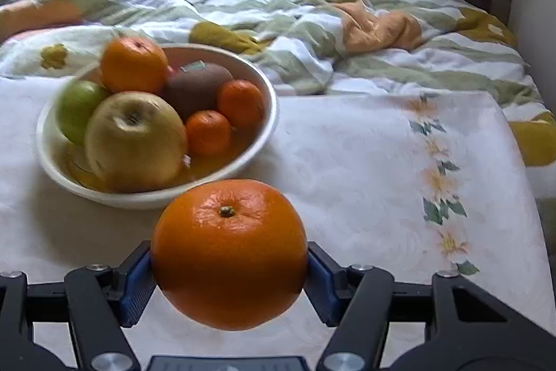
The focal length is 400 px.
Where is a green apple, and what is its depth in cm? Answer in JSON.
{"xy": [81, 98], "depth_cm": 28.5}
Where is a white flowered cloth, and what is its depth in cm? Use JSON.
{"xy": [413, 186], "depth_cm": 27.1}
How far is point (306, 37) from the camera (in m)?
0.696
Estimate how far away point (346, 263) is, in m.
0.231
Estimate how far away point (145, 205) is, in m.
0.250
